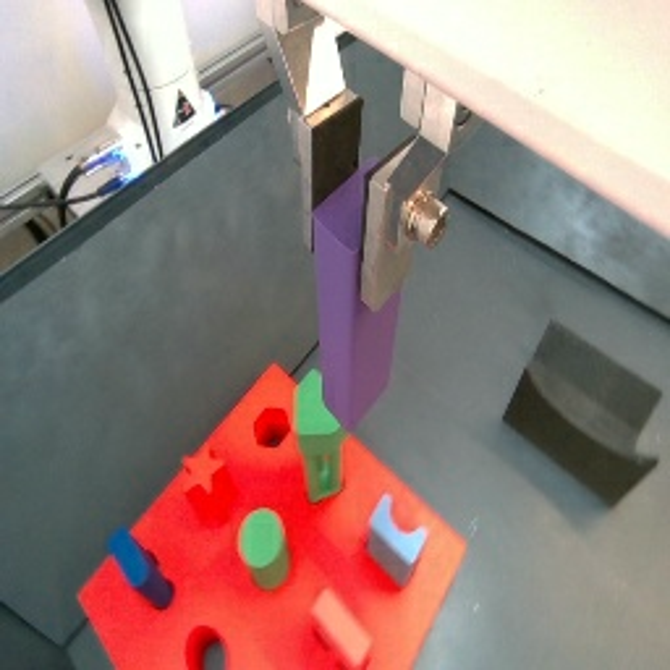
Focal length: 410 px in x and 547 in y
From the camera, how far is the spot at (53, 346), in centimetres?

36 cm

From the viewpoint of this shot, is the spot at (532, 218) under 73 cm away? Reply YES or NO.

YES

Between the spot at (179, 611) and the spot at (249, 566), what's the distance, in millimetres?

81 mm

